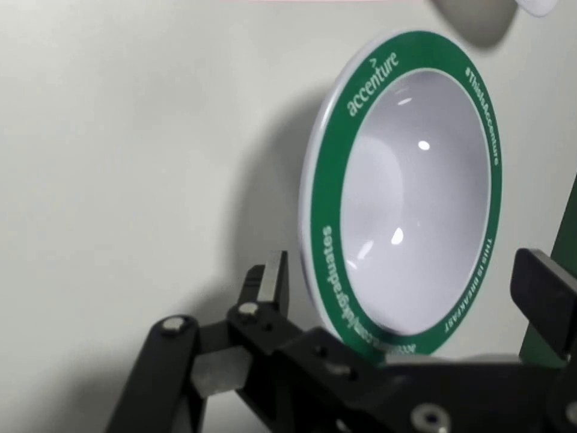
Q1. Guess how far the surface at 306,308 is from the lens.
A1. About 22.1 centimeters.

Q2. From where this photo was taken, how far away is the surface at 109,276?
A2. Its depth is about 15.7 centimeters.

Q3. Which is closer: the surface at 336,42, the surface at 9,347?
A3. The surface at 9,347 is in front.

